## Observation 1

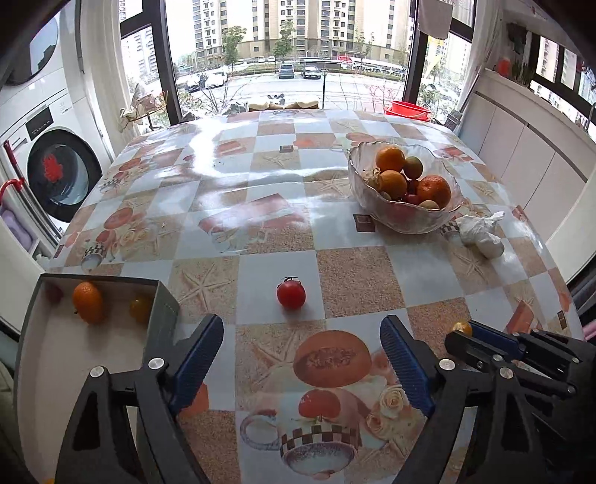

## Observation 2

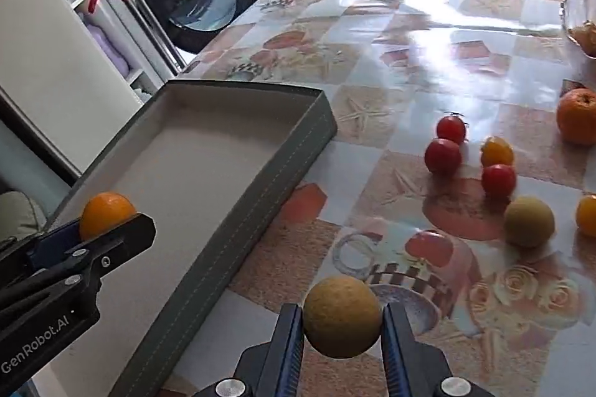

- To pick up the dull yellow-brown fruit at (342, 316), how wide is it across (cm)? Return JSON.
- {"result_cm": 2.4}
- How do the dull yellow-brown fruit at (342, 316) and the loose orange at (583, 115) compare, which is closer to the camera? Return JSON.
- {"result": "dull yellow-brown fruit"}
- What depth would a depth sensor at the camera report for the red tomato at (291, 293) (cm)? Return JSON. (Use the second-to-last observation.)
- {"result_cm": 15.6}
